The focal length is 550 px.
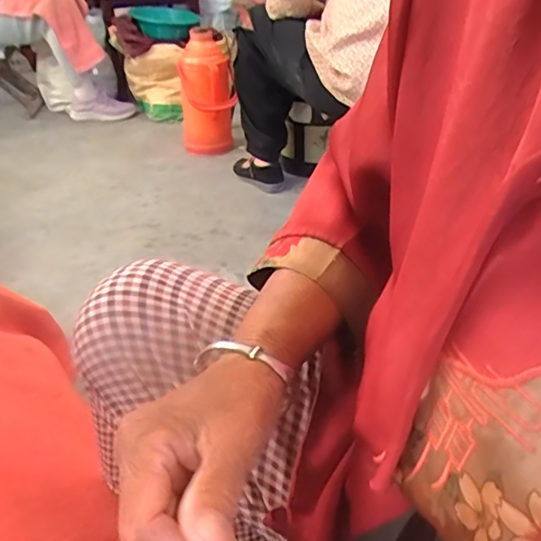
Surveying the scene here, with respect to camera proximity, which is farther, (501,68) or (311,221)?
(311,221)

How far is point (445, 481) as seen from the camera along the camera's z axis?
0.573ft

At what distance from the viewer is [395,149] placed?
26.2cm

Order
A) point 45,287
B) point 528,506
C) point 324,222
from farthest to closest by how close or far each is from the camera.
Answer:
1. point 45,287
2. point 324,222
3. point 528,506

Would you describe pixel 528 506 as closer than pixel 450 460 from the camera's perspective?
Yes

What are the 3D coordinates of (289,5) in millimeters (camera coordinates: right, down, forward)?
(43, -601, 1243)

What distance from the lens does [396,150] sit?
0.261 m

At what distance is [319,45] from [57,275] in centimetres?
81.3

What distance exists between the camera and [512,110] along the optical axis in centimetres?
18.5

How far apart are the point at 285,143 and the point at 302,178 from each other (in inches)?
6.95

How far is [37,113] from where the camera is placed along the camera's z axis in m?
2.313

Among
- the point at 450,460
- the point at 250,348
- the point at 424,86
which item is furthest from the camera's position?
the point at 250,348

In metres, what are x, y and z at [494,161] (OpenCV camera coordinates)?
(0.077, -0.038, 0.189)

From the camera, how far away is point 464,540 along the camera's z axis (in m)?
0.171

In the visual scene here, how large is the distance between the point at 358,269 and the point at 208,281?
11.7 centimetres

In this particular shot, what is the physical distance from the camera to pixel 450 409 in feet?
0.573

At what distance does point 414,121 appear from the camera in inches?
9.67

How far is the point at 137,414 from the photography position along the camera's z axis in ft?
0.801

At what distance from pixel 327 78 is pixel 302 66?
0.088 metres

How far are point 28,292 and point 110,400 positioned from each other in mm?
999

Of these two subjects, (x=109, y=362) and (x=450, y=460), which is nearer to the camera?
(x=450, y=460)

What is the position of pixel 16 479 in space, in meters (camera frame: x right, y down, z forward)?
(-0.213, 0.175, 0.459)

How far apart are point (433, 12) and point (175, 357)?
249mm
